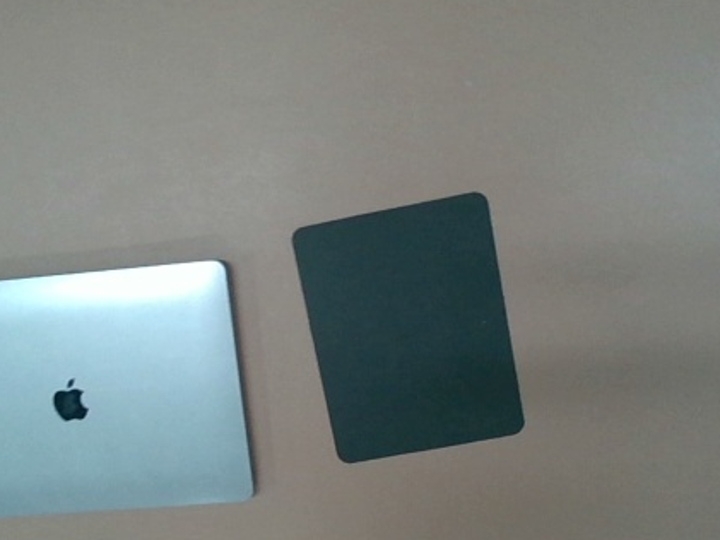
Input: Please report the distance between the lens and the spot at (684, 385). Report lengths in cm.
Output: 55.5 cm
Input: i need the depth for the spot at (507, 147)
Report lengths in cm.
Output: 54.7 cm
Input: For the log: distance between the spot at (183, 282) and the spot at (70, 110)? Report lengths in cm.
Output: 16.9 cm
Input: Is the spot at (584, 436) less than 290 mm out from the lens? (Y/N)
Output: N
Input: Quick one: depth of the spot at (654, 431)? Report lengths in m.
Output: 0.558 m
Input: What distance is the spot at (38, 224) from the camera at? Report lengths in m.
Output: 0.563 m
